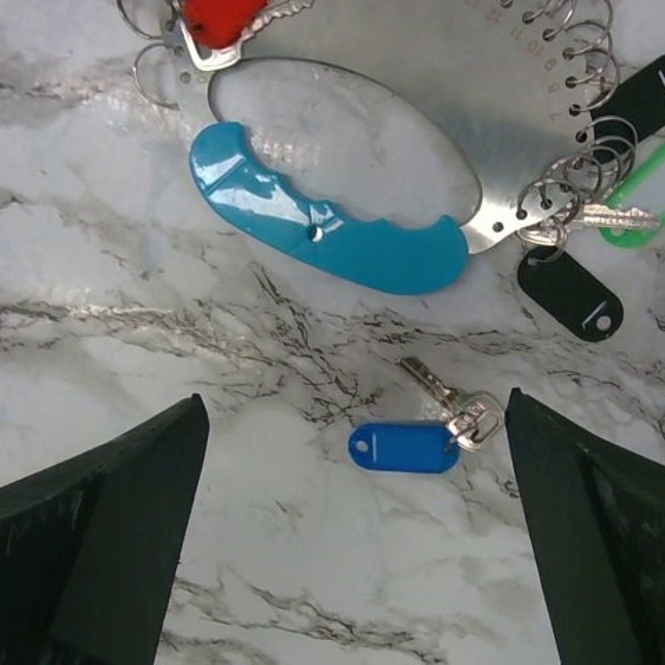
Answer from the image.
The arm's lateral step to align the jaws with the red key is 5.3 centimeters to the left.
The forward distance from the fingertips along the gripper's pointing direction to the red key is 13.8 centimeters.
